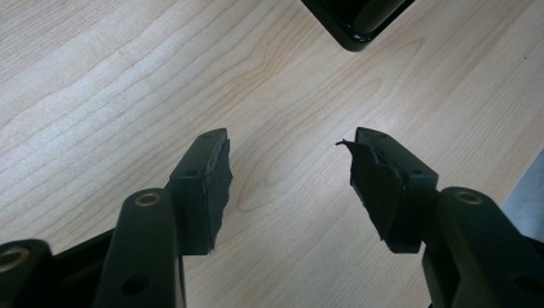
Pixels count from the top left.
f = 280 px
* **the spot at x=388, y=236 camera range:** 8.2 centimetres.
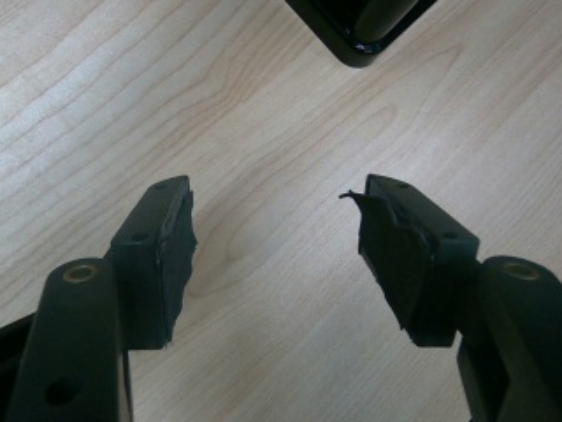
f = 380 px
* **the spot at x=322, y=90 camera range:** 17.5 centimetres.
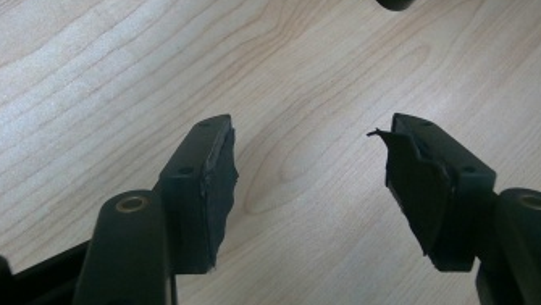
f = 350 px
* **the spot at x=91, y=96 camera range:** 15.2 centimetres.
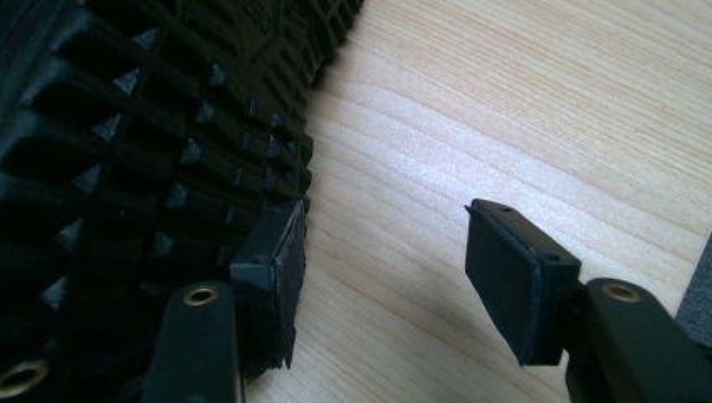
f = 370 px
* **the spot at x=163, y=64 camera range:** 7.0 centimetres.
